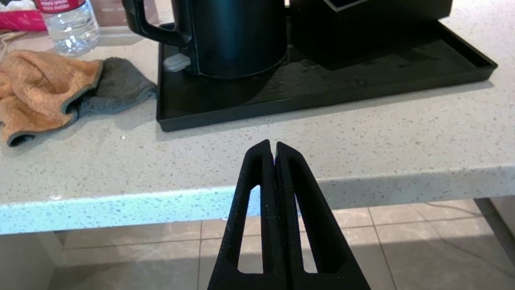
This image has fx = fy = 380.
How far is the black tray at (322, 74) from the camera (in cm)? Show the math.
True span: about 37.2 cm
Endpoints: (159, 88), (492, 61)
Span in pixels = sqrt((492 - 159)^2 + (88 - 61)^2) = 334 px
Depth = focal length * true span / span in pixels = 380 * 37.2 / 334 = 42.3 cm
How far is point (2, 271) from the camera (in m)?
1.126
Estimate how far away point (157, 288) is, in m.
1.297
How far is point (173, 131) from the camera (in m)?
0.401
